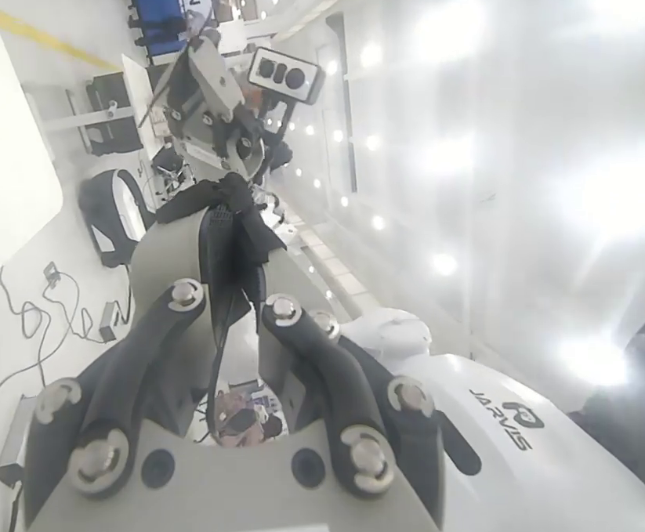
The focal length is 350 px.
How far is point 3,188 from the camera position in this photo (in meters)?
0.397

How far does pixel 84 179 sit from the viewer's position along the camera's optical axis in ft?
6.932

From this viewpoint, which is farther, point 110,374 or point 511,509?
point 511,509

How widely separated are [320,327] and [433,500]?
0.121 feet

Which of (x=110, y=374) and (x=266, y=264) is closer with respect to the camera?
(x=110, y=374)

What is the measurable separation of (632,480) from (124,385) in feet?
1.765

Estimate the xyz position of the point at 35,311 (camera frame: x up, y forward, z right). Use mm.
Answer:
(-212, 1356, -1282)

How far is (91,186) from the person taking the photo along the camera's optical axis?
1.994 metres

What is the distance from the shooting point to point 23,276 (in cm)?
131.0

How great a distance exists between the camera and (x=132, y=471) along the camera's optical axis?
0.059 meters

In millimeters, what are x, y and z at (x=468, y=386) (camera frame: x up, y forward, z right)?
(-132, 474, 155)

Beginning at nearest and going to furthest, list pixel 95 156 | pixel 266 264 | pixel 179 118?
1. pixel 266 264
2. pixel 179 118
3. pixel 95 156

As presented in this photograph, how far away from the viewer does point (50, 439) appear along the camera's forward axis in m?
0.062

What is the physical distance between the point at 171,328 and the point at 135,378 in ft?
0.049

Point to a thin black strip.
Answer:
[219, 349]

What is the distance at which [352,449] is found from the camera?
0.068 m

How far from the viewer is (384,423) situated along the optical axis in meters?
0.080

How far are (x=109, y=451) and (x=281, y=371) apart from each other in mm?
43
